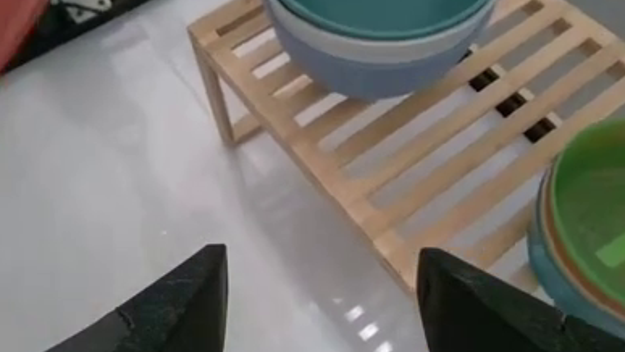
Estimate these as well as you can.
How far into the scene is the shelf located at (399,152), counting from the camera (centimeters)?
~36.4 centimeters
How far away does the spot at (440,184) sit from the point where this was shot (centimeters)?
~35.4 centimeters
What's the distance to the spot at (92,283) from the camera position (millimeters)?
~540 millimeters
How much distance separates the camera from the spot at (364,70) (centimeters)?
~31.0 centimeters
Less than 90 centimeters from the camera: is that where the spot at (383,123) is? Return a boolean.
true
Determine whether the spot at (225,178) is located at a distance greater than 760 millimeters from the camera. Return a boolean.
false
